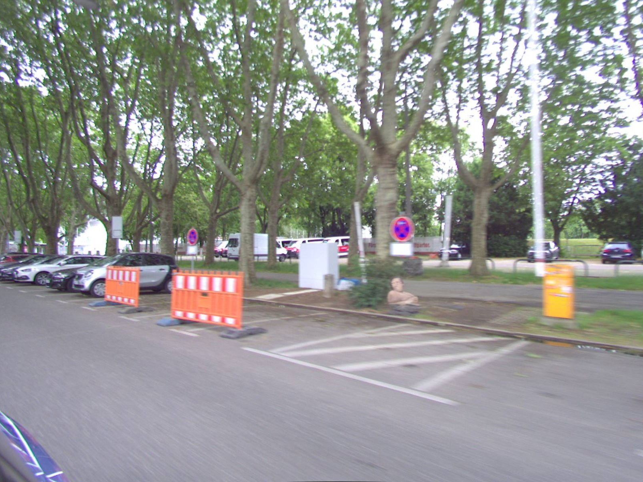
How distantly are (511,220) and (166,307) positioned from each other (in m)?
31.4

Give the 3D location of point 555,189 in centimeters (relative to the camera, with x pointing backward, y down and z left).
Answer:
(-3147, -402, -1892)

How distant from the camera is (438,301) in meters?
12.0

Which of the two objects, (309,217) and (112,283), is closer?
(112,283)

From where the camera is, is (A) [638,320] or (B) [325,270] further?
(B) [325,270]

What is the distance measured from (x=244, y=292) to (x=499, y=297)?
832 cm

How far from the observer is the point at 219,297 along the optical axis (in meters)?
7.48

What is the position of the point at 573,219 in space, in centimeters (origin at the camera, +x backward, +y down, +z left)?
(-3249, -175, -2106)

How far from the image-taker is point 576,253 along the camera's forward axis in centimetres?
3785

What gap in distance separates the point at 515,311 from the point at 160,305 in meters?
9.75

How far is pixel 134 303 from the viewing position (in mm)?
10444

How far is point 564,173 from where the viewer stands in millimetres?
29755

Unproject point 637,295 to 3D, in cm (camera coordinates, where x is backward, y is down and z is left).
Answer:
(-1137, 155, -931)

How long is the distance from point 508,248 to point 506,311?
27.5 metres

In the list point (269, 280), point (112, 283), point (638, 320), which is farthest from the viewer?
point (269, 280)

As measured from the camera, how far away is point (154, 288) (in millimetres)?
15285

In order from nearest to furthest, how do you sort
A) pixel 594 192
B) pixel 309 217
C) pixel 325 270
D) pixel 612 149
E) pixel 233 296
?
pixel 233 296 → pixel 325 270 → pixel 612 149 → pixel 594 192 → pixel 309 217

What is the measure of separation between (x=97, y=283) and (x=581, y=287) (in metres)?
16.5

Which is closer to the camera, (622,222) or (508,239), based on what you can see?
(622,222)

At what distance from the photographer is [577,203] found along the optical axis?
113 feet

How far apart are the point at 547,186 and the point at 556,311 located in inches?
1122

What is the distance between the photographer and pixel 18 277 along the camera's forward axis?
19.2m

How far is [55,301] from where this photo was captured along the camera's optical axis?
12.9 metres
